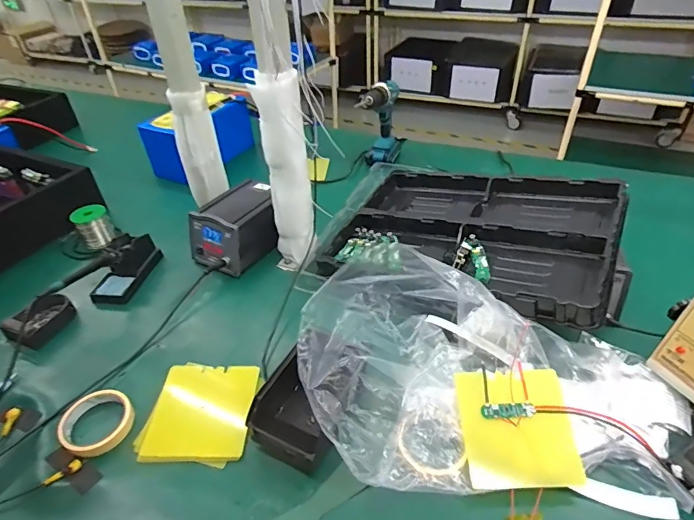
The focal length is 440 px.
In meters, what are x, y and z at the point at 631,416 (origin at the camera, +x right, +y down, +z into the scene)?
(0.367, 0.203, 0.570)

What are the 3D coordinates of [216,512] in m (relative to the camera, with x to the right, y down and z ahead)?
(-0.151, 0.292, 0.511)

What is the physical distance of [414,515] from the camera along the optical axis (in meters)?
0.504

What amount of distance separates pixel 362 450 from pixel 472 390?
169 mm

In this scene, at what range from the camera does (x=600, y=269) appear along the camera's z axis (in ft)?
2.105

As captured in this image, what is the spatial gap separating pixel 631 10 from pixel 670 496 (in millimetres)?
2453

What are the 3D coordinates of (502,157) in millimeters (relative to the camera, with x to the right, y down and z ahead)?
(396, -261, 1122)

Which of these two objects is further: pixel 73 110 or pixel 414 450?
pixel 73 110

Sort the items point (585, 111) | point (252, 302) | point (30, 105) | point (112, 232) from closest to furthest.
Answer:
point (252, 302)
point (112, 232)
point (30, 105)
point (585, 111)

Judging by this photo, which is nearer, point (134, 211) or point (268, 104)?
point (268, 104)

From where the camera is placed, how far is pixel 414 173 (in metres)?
1.002

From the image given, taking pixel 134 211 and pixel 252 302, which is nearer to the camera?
pixel 252 302

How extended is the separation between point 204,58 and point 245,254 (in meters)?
1.583

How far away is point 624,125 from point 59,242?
2.716 metres

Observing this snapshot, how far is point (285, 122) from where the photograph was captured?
70.3cm

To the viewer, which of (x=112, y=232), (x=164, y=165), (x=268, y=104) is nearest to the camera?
(x=268, y=104)

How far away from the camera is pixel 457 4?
97.59 inches

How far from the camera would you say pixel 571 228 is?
2.372ft

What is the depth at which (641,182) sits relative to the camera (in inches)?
40.16

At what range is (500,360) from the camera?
585mm

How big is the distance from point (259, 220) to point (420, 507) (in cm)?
55.2

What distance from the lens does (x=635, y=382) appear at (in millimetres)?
614

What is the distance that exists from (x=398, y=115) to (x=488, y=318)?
2.402 meters
